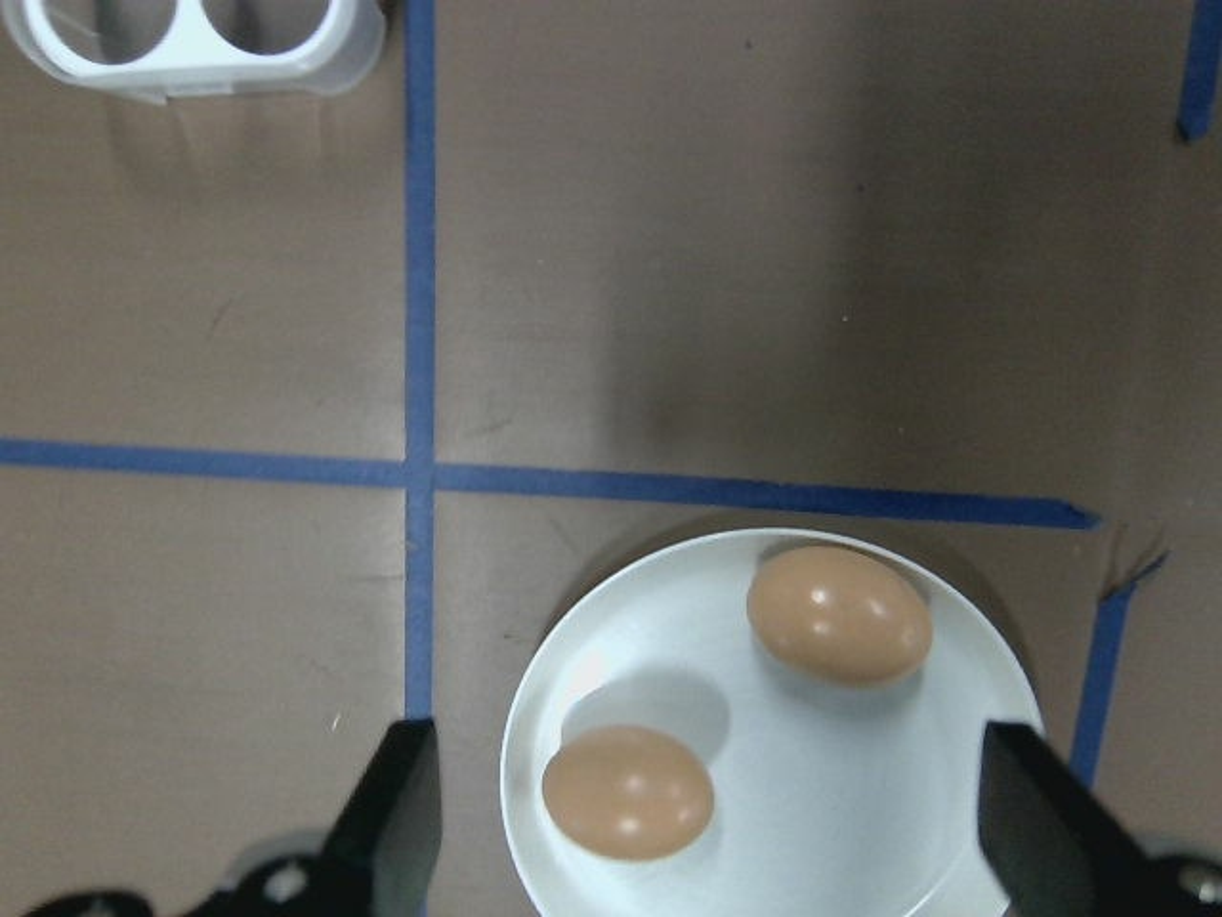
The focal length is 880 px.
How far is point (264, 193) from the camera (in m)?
0.29
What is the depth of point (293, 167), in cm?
28.5
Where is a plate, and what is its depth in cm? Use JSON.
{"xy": [821, 812], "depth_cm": 31.0}
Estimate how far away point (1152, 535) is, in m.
0.29
